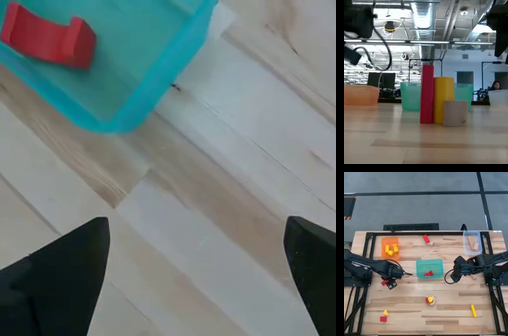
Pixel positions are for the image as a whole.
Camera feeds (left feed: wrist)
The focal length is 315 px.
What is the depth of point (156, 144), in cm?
24.3
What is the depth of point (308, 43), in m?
0.23
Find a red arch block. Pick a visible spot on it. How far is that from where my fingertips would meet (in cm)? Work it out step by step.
Where the fingertips would meet: pixel (200, 230), depth: about 10.9 cm
Red arch block: pixel (47, 36), depth: about 23.8 cm
Forward = object depth - fingertip depth = 23.8 - 10.9 = 12.9 cm
Right of the fingertips: about -10.4 cm
Down from the fingertips: about -12.6 cm
Total distance = sqrt(forward^2 + right^2 + down^2) = sqrt(12.9^2 + (-10.4)^2 + (-12.6)^2) = 20.8 cm
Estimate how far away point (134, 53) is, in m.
0.25
